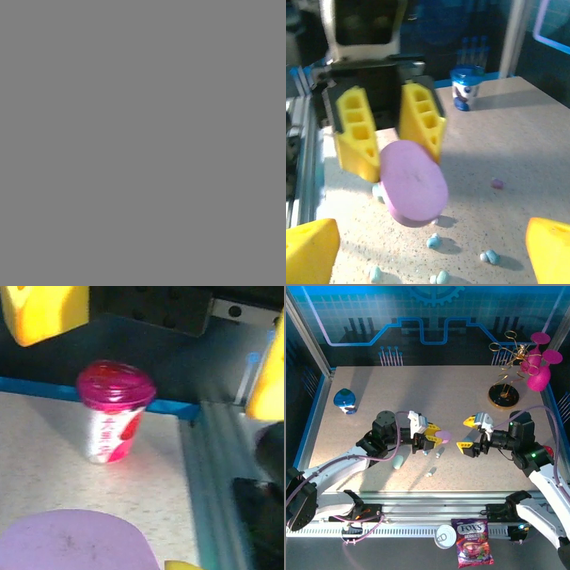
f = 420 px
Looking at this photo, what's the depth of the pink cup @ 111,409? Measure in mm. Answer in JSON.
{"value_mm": 478}
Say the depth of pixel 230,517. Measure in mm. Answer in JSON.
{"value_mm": 495}
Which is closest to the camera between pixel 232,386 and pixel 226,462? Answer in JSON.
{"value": "pixel 226,462"}
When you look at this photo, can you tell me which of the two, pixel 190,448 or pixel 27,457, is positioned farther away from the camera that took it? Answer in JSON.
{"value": "pixel 190,448"}
